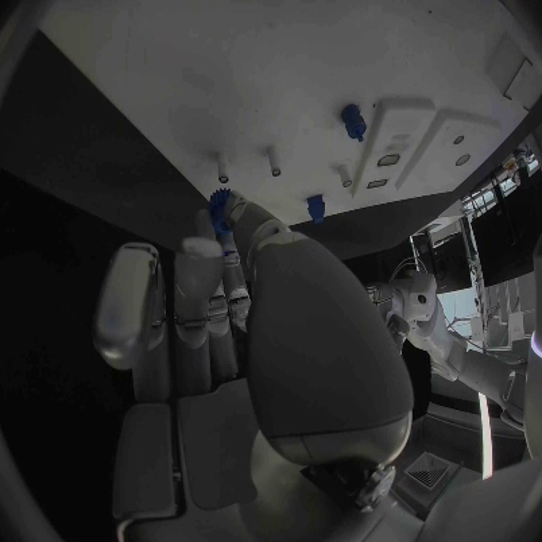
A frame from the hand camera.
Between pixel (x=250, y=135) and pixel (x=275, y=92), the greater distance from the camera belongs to pixel (x=250, y=135).
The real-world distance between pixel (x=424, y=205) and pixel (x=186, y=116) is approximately 0.398 meters.
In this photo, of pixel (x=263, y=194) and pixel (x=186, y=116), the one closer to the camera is pixel (x=186, y=116).
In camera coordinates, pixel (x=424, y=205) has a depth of 0.272 meters.
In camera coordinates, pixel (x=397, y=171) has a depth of 0.165 meters.
